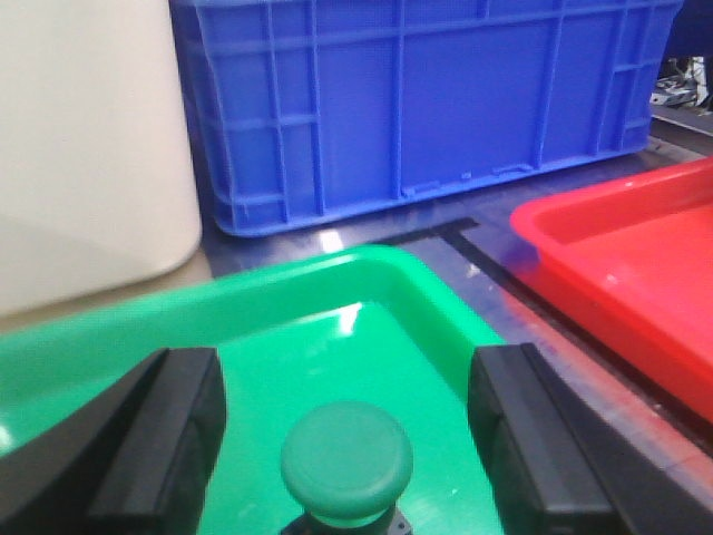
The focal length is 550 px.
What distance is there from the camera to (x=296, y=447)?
0.528 feet

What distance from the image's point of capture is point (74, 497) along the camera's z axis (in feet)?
0.245

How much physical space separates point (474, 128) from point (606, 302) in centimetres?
19.8

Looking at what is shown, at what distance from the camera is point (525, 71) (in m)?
0.439

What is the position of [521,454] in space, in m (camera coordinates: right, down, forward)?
(0.027, 0.032, 0.084)

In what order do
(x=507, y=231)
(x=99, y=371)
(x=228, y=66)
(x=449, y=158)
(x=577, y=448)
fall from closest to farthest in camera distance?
1. (x=577, y=448)
2. (x=99, y=371)
3. (x=228, y=66)
4. (x=507, y=231)
5. (x=449, y=158)

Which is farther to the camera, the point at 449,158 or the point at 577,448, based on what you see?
the point at 449,158

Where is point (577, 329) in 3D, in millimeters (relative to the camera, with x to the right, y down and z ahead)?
(133, 49, 313)

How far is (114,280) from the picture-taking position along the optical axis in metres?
0.360

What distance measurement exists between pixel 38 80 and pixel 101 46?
37mm

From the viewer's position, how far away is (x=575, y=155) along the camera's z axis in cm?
50.2

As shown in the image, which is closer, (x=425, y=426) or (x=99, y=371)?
(x=425, y=426)

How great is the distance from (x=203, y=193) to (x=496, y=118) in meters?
0.247

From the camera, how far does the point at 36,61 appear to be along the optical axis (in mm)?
282

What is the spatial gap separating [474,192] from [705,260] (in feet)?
0.573

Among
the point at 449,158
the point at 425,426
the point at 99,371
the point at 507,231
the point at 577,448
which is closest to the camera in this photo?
the point at 577,448

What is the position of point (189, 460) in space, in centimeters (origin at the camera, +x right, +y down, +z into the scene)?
(-2.5, 3.6, 9.1)

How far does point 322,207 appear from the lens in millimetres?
422

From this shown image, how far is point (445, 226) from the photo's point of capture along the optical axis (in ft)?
1.392

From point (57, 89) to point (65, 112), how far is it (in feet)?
0.040

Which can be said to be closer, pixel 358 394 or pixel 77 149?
pixel 358 394

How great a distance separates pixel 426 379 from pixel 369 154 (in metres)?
0.197

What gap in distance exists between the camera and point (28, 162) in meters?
0.304
